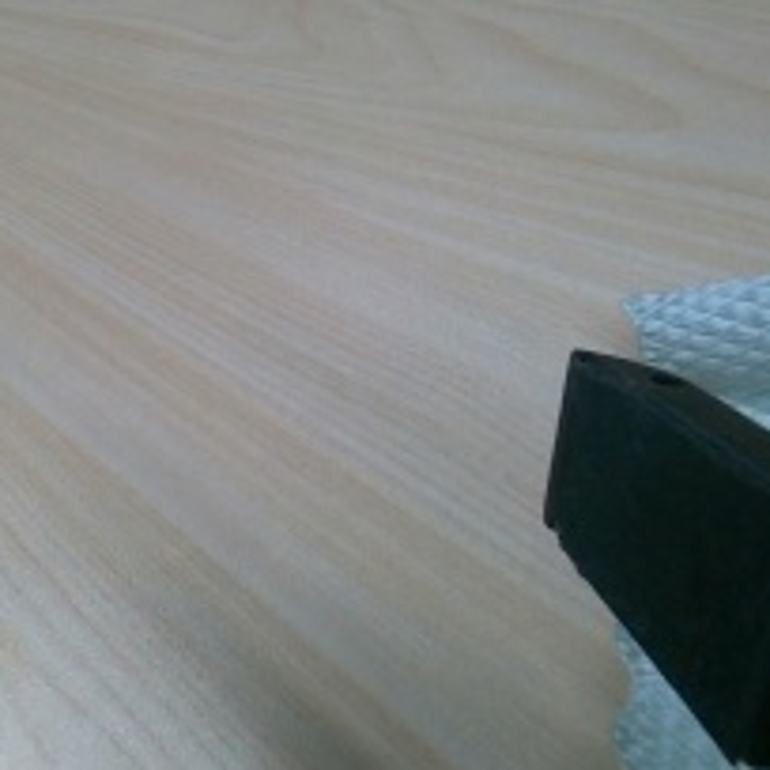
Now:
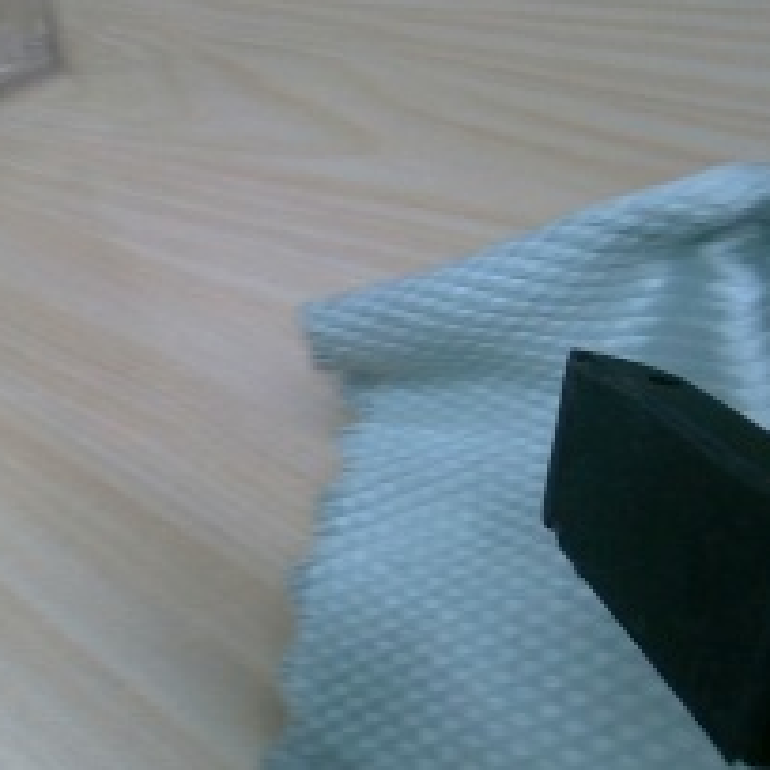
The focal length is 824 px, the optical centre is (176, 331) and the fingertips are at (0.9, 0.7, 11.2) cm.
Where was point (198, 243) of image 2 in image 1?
[461, 221]
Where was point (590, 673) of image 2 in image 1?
out of view
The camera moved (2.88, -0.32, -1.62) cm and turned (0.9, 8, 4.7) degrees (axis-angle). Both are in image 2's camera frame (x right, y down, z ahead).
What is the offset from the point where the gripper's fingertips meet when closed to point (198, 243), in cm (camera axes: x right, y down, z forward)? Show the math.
Same point in image 1: (461, 221)
Lens distortion: small
Corrected for the turn = (461, 221) rotated by (-0.9, -8, -4.7) degrees = (328, 220)
Shift in x = 328 - 198 = 130 px
Pixels from centre = 328 - 176 = 152 px
Depth = (focal length * move right - pixels from centre * move ahead) / shift = (824 * 2.88 - 152 * (-1.62)) / 130 = (2373.12 - (-246.24)) / 130 = 2619.36 / 130 = 20.1 cm
Right of the camera = (x - centre x) * depth / focal length = (198 - 176) * 20.1 / 824 = 0.5 cm
Down from the camera = (y - centre y) * depth / focal length = (243 - 331) * 20.1 / 824 = -2.1 cm
From the fingertips = (right, down, depth) - fingertips = (0.5, -2.1, 20.1) - (0.9, 0.7, 11.2) = (-0.4, -2.8, 8.9) cm
Between the fingers? no
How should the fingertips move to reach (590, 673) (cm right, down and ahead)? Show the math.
Same point in image 1: out of view, so can't triangulate
Depth ~ 11.0 cm
Right of the camera = (x - centre x) * depth / focal length = (590 - 176) * 11.0 / 824 = 5.5 cm
Down from the camera = (y - centre y) * depth / focal length = (673 - 331) * 11.0 / 824 = 4.6 cm
From the fingertips = (right, down, depth) - fingertips = (5.5, 4.6, 11.0) - (0.9, 0.7, 11.2) = (4.6, 3.9, -0.2) cm
Between the fingers? no
